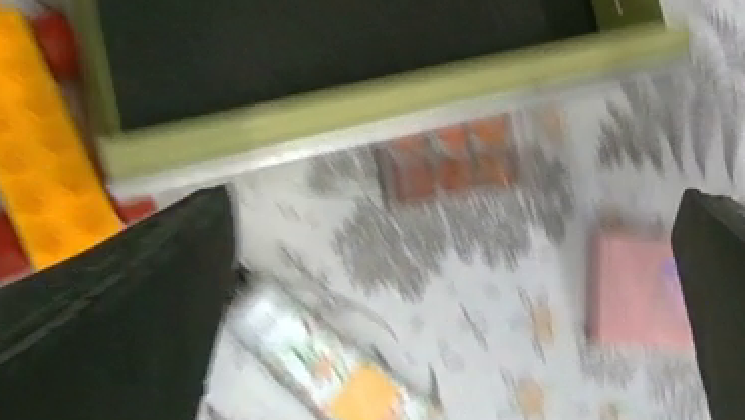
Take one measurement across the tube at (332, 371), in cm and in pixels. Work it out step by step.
Actual size ≈ 3.0 cm
Endpoints: (305, 405), (354, 346)
Apparent size = √((354 − 305)² + (405 − 346)²) = 77 px
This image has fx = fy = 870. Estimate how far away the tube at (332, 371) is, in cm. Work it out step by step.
Distance = focal length × actual size ÷ apparent size = 870 × 3.0 ÷ 77 = 33.9 cm
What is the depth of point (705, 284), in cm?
12.8
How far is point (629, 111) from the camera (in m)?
0.45
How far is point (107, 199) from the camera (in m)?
0.32
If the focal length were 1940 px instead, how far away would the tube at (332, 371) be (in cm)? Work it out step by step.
Distance = focal length × actual size ÷ apparent size = 1940 × 3.0 ÷ 77 = 75.6 cm
